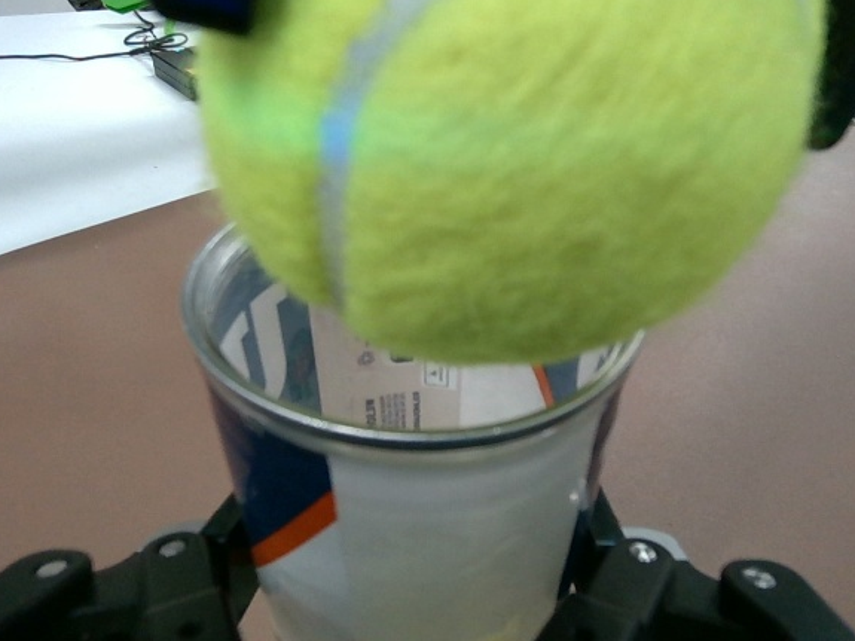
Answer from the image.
### Q: lateral offset of the tennis ball @ (497, 143) from the end effector's fingertips. (in centimetres) Reply in plain English.
Something like 1.4 centimeters to the right.

### Based on the wrist camera, what up or down move of the end effector aligns it with the tennis ball @ (497, 143)? (in centimetres) Reply in plain English.
8.6 centimeters up.

